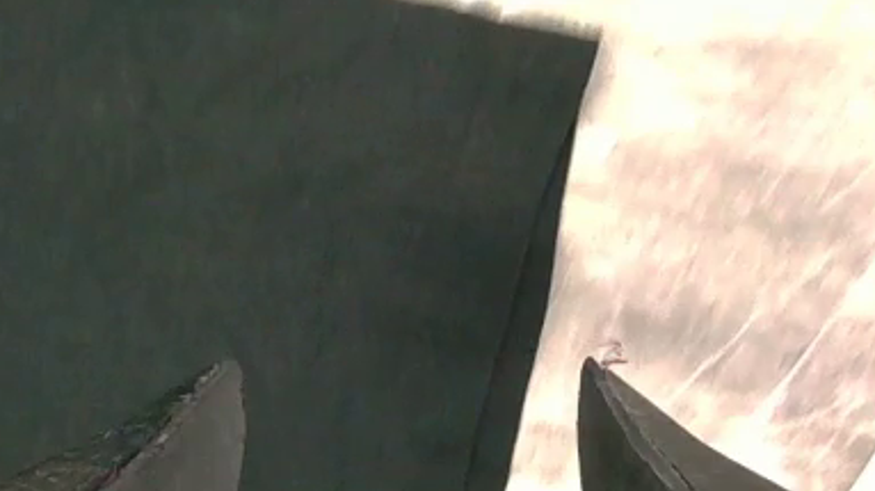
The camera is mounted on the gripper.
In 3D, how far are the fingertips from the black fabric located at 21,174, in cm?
roughly 11.1 centimeters
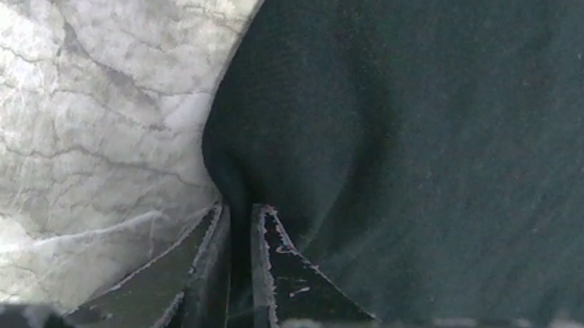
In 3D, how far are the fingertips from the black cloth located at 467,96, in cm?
roughly 7.7 centimeters
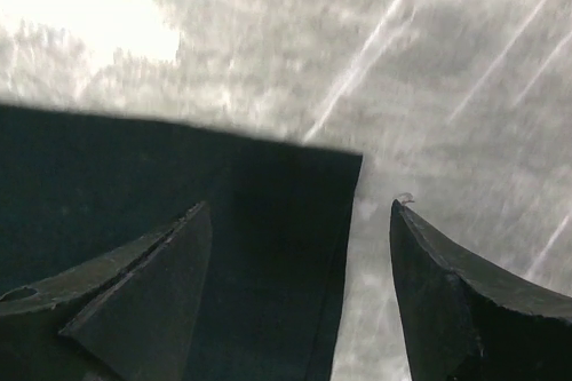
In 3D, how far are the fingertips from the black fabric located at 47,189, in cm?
roughly 9.5 centimeters
